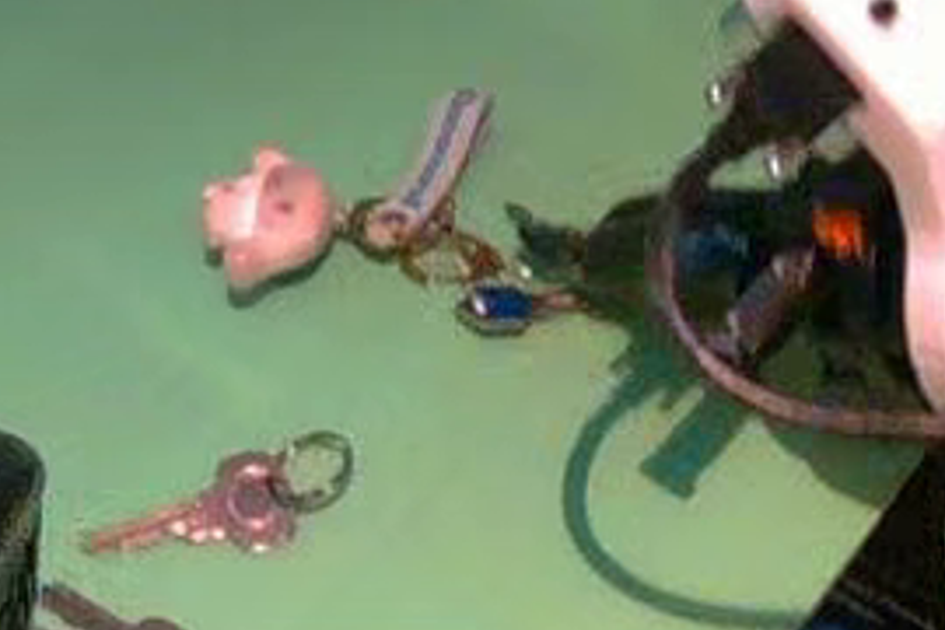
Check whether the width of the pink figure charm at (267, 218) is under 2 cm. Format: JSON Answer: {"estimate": false}
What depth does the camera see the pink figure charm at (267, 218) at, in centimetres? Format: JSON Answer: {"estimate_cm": 38.8}
